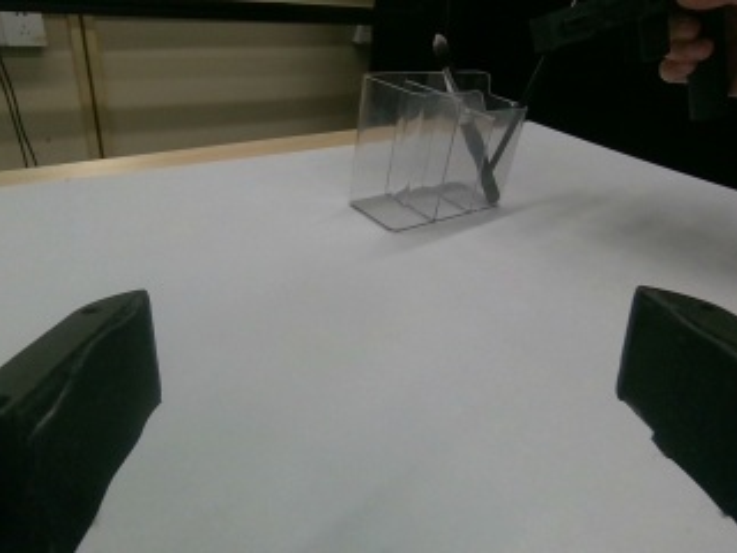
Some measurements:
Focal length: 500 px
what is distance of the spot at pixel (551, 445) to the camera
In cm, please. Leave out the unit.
22.0
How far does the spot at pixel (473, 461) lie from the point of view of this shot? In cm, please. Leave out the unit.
20.6
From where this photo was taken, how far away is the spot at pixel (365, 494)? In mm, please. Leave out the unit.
186
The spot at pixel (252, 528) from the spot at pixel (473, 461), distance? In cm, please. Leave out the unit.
9.1
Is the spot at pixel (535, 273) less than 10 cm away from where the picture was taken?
No.
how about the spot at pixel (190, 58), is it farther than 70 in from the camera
No.
